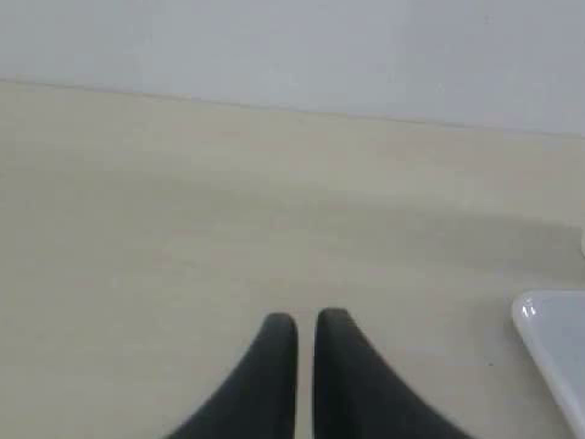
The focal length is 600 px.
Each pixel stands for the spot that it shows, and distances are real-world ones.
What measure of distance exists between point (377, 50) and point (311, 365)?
40.1 centimetres

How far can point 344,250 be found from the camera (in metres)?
0.45

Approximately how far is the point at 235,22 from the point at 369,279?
34.3 cm

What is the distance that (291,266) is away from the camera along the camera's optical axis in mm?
430

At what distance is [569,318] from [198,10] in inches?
18.14

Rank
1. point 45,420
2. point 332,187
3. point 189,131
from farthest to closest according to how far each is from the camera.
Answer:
1. point 189,131
2. point 332,187
3. point 45,420

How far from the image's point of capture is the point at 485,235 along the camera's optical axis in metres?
0.48

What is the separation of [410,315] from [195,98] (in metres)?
0.40

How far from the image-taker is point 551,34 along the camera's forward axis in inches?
24.32

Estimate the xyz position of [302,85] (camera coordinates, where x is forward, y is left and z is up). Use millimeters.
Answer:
(663, -12, 148)

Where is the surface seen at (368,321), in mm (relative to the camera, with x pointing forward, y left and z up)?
(384, -49, -65)

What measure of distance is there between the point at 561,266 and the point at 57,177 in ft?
1.35

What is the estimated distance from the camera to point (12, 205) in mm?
473

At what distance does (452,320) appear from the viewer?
39.1cm

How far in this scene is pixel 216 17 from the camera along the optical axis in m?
0.63

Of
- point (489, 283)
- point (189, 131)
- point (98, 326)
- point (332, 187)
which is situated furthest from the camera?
point (189, 131)

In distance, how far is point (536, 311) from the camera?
390 mm

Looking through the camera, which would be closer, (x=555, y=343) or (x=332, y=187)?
(x=555, y=343)

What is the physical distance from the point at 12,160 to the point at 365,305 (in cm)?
34.0

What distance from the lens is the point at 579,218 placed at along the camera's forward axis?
51.7 centimetres

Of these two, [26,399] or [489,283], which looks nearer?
[26,399]

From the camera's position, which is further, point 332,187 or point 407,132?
point 407,132

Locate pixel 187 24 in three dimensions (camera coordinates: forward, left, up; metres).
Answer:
(0.635, 0.110, 0.204)
